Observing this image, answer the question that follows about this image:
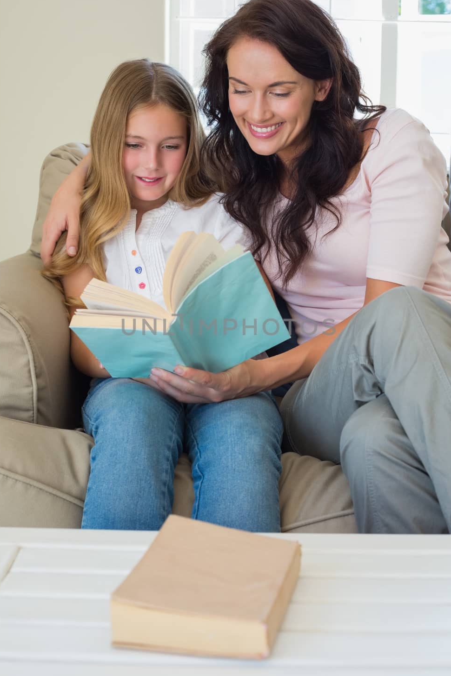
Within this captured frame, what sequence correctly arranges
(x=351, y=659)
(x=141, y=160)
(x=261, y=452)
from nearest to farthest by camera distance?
1. (x=351, y=659)
2. (x=261, y=452)
3. (x=141, y=160)

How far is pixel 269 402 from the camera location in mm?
1226

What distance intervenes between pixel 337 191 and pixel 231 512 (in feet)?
2.21

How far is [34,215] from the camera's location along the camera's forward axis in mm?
3021

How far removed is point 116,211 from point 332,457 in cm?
63

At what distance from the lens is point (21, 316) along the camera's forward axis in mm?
1165

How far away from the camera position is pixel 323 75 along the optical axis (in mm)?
1285

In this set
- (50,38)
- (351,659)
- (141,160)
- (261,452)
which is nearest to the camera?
(351,659)

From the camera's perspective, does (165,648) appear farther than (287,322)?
No

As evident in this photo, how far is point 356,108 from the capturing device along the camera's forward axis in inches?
54.1

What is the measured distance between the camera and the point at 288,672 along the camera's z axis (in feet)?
1.62

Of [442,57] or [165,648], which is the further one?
[442,57]

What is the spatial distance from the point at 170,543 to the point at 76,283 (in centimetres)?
88

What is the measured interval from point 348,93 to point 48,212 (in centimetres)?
64

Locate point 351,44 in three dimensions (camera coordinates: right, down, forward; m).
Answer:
(0.53, -1.24, 2.97)

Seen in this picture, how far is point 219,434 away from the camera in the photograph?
1.09 metres

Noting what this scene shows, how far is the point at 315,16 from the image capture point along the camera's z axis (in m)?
1.24

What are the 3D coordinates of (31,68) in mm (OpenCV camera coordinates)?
(-790, -1099, 2871)

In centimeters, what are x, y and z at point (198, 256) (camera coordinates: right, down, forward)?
(-4, -11, 99)

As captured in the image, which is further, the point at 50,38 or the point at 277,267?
the point at 50,38

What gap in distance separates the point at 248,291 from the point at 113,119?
568 millimetres

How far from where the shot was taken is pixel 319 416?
1.16m

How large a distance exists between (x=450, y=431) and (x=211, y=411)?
1.35 feet
